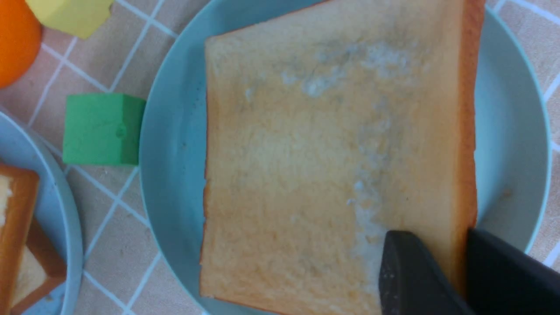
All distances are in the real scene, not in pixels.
Q: Length of the straight line joining the point at (4, 169) and the point at (45, 225)?
A: Roughly 4 cm.
Q: Compute the norm of the vector from the point at (73, 228) to the point at (226, 213).
A: That's roughly 11 cm.
Q: From this vantage point, how far off is the point at (73, 228)?
A: Somewhere near 22 cm.
Q: between the point at (248, 277) and the point at (4, 169) which is further from camera
A: The point at (4, 169) is the farther one.
Q: Check the photo: how much farther is the point at (45, 225) than the point at (226, 213)?
A: The point at (45, 225) is farther by 7 cm.
Q: Can you tell how much farther the camera is from the point at (161, 261) than from the point at (509, 295)?
A: Roughly 13 cm farther from the camera.
Q: Please give distance of the point at (509, 295) from the point at (248, 277).
A: Straight line: 9 cm.
